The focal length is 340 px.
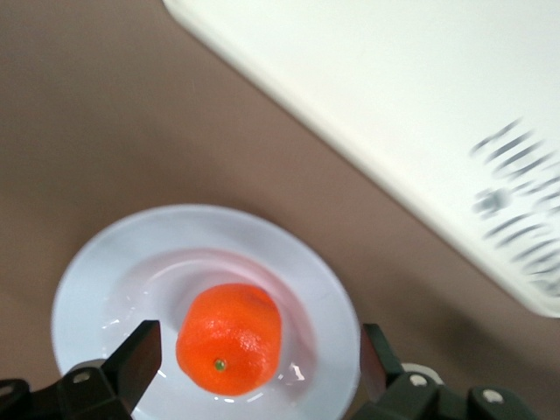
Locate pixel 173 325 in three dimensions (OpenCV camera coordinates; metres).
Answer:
(-0.083, 0.085, 0.257)

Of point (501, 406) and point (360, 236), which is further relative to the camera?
point (360, 236)

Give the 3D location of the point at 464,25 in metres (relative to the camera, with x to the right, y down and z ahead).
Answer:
(0.111, -0.115, 0.205)

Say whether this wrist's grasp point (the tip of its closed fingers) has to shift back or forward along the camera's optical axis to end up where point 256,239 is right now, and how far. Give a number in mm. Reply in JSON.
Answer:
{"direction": "forward", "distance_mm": 63}

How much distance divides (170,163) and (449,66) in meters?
0.194

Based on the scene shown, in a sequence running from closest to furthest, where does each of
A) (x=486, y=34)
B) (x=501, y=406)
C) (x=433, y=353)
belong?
(x=501, y=406) → (x=486, y=34) → (x=433, y=353)

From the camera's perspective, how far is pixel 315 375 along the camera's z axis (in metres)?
0.255

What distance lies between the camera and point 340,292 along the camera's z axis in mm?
230

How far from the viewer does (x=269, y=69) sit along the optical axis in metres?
0.215

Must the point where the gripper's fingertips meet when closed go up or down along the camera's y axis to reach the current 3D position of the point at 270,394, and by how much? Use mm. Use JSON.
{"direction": "down", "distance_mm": 80}

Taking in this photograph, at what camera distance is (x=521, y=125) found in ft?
0.710

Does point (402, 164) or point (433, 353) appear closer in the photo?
point (402, 164)

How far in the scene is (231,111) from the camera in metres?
0.228

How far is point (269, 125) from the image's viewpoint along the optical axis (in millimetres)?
229

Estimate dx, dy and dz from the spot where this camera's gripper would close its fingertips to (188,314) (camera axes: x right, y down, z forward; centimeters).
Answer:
(-5.2, 0.5, 6.0)

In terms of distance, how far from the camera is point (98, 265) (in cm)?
23.1

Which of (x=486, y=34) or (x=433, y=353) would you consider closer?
(x=486, y=34)

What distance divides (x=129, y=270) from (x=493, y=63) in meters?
0.275

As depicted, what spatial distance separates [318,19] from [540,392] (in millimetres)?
320

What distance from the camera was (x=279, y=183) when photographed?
23.8 centimetres

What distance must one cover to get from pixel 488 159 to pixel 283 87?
14.3cm

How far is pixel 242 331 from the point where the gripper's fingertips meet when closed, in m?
0.048

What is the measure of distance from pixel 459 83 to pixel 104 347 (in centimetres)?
30.7

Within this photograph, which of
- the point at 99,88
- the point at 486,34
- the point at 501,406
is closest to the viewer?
the point at 501,406

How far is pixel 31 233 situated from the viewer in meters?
0.256

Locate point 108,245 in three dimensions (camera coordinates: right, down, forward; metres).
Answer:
(-0.117, 0.021, 0.226)

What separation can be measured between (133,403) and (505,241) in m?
0.242
